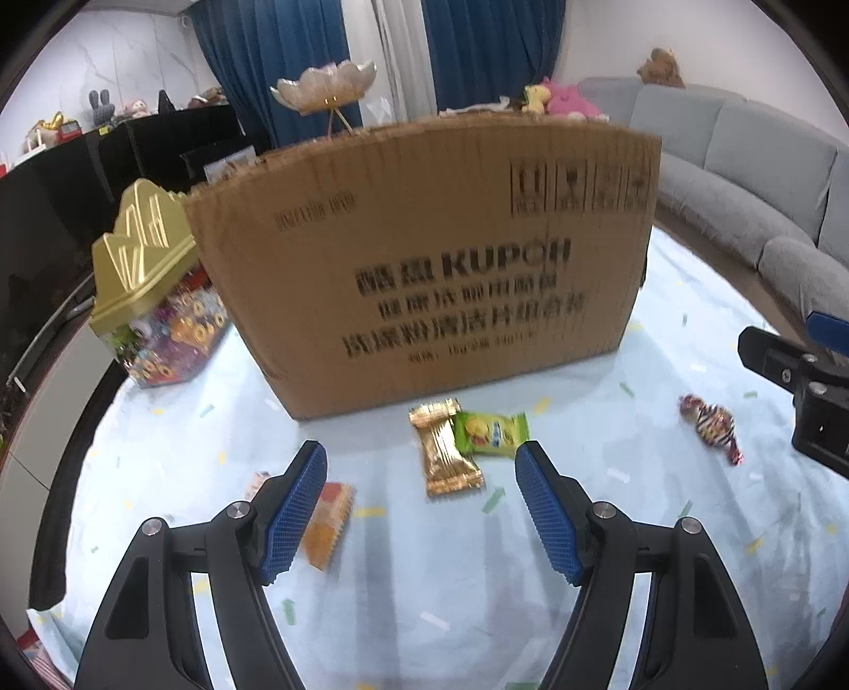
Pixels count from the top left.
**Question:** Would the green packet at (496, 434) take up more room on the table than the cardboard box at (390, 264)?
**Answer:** No.

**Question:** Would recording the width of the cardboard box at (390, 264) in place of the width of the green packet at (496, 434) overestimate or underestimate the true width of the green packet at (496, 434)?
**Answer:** Overestimate.

